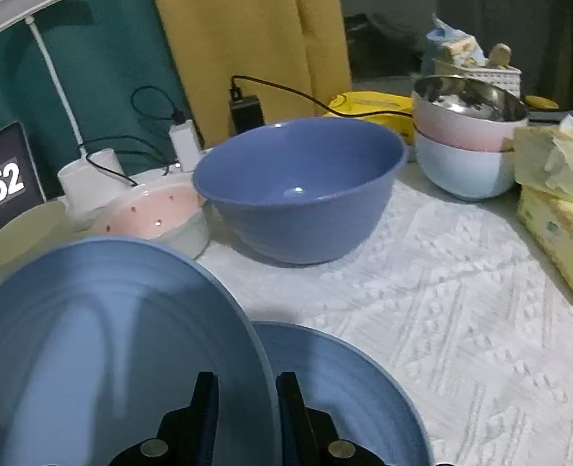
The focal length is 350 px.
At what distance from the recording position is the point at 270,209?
207 mm

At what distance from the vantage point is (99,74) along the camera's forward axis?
16.05 inches

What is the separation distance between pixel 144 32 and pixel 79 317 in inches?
16.94

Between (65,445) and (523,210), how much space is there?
38.1cm

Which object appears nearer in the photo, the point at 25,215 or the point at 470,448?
the point at 470,448

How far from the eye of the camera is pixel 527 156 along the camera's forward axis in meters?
0.234

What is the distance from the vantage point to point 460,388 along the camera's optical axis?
17.2 cm

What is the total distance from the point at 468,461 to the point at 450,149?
9.52 inches

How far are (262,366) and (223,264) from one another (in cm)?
20.4

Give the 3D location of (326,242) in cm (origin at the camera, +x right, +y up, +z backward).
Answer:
(2.8, -0.6, -24.0)

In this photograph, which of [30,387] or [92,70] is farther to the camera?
[92,70]

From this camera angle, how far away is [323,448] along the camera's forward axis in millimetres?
73

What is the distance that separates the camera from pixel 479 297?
0.224 m

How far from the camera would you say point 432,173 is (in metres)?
0.318

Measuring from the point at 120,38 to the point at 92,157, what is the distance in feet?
0.584

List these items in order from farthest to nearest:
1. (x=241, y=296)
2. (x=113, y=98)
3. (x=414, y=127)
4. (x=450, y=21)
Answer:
(x=450, y=21), (x=113, y=98), (x=414, y=127), (x=241, y=296)

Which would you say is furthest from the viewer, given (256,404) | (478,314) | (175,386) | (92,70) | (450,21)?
(450,21)

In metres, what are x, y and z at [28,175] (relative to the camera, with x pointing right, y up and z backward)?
(-0.375, 0.102, -0.413)

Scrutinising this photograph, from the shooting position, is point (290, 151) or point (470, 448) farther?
point (290, 151)

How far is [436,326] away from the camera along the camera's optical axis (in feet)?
0.695

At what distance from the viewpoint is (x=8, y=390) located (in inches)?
5.00

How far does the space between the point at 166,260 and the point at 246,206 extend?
0.246 ft

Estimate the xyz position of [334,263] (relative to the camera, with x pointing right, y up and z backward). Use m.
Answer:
(0.039, -0.024, -0.280)
